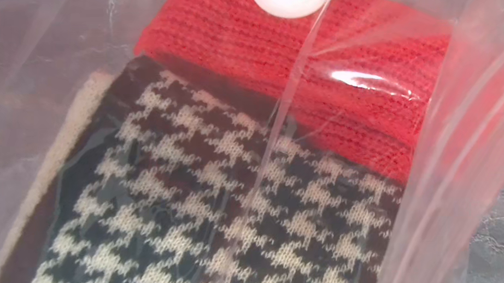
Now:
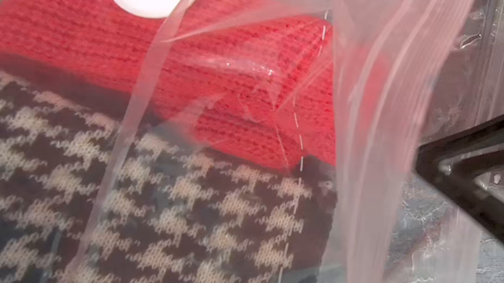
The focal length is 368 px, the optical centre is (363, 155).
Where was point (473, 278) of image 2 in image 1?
out of view
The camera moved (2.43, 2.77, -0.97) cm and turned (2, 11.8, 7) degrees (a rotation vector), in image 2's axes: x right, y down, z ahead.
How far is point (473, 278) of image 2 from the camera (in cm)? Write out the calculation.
Match in image 1: out of view, so can't triangulate
Depth ≈ 26.2 cm
